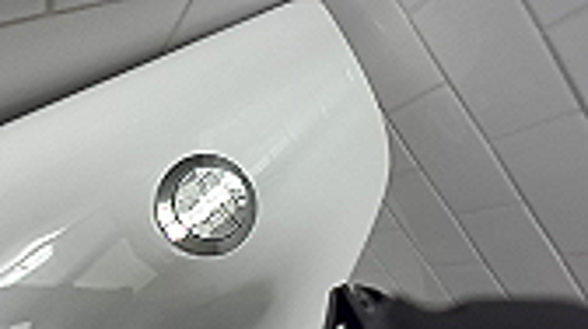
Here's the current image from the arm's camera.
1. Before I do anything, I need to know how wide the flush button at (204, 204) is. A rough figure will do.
6 centimeters.
